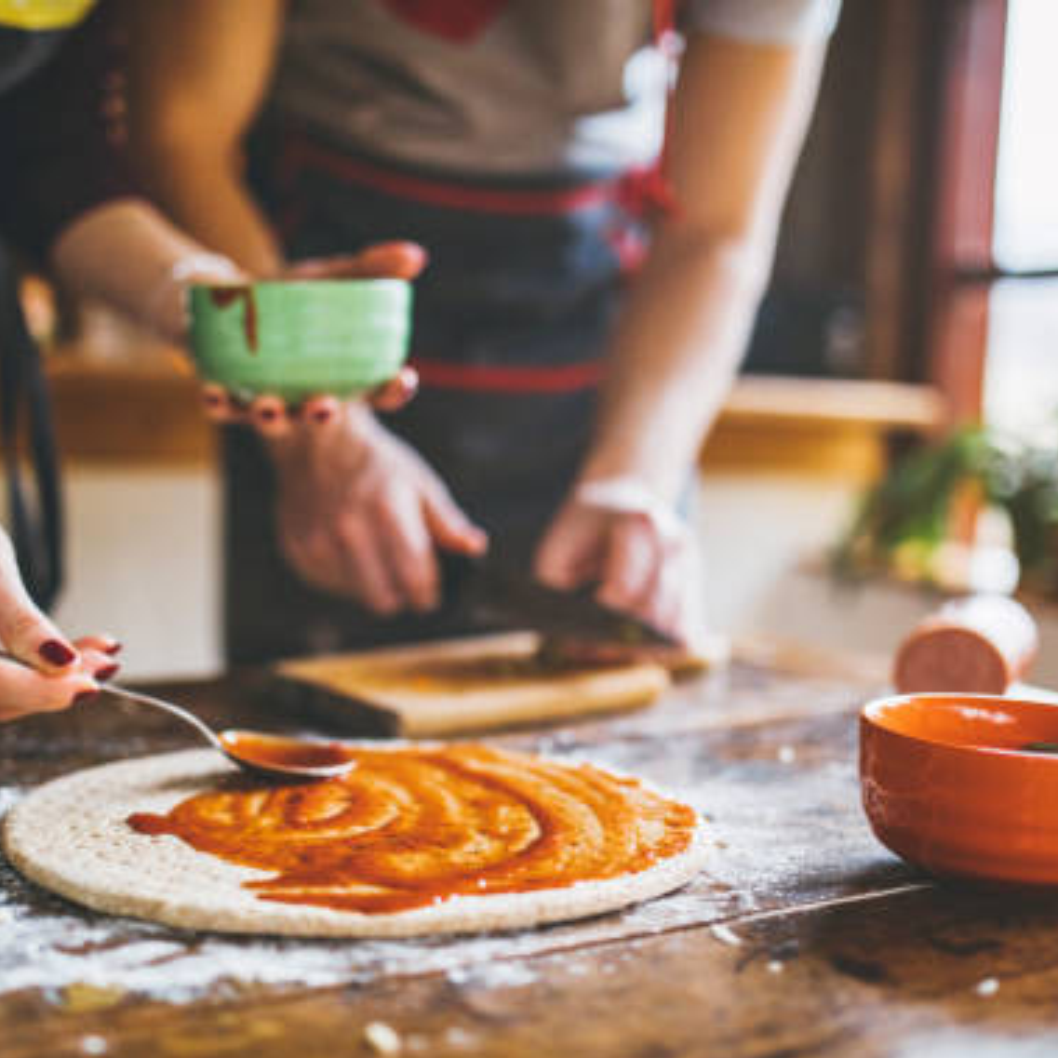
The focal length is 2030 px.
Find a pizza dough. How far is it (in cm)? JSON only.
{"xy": [224, 897], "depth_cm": 80.3}
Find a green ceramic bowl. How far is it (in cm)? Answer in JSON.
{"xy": [302, 336], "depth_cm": 104.5}
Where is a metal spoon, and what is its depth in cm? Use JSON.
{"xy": [227, 743], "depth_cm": 99.4}
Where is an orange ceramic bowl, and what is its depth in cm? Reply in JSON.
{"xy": [1011, 788], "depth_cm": 81.6}
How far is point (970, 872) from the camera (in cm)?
83.6
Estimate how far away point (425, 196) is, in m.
1.439
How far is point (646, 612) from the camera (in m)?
1.255
